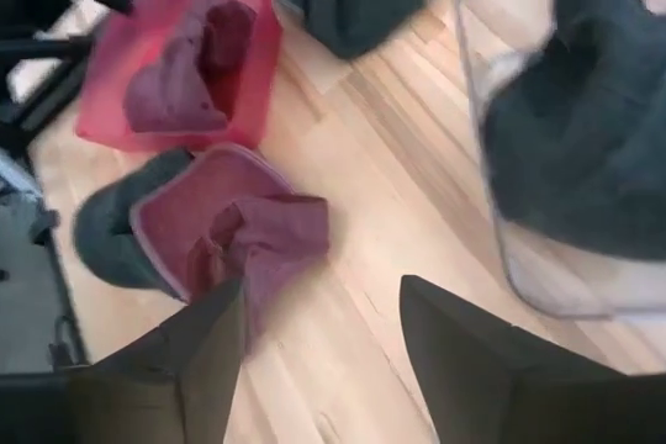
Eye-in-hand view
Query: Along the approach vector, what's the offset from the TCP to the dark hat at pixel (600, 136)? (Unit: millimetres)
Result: 150 millimetres.
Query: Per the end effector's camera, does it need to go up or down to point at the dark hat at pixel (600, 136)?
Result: Up.
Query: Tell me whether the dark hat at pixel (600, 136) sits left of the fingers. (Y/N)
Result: N.
